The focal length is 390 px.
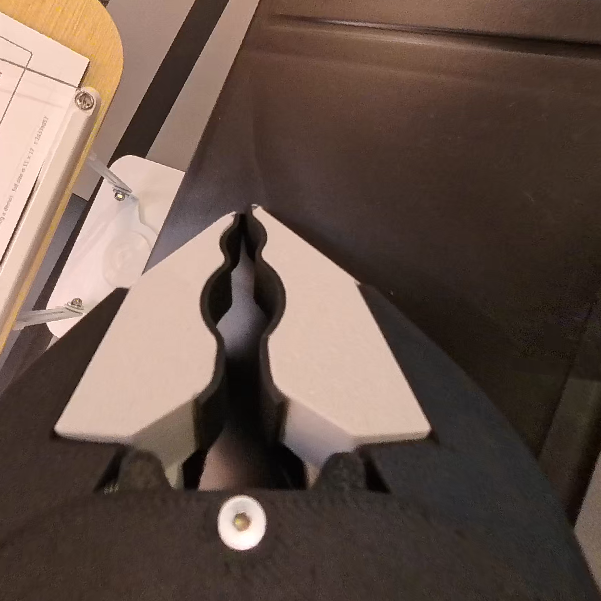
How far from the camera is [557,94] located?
0.124 meters

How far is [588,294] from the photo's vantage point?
0.388 feet

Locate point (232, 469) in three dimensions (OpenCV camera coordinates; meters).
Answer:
(-0.025, 0.058, 0.140)

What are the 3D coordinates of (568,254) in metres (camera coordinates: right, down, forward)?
(0.073, -0.014, 0.120)

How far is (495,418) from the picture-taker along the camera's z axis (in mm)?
75

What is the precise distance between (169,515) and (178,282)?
54mm

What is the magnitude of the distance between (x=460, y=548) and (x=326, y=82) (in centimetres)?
14.5

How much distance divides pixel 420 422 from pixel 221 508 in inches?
1.42

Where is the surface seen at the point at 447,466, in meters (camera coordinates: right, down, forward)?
(0.021, 0.025, 0.066)

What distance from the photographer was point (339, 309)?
92 millimetres

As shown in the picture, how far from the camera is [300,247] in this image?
0.110 metres

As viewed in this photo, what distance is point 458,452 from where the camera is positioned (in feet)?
0.225

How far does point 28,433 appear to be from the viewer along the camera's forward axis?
0.060 metres

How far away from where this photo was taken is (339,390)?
0.075 metres

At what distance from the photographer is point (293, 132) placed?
145 millimetres
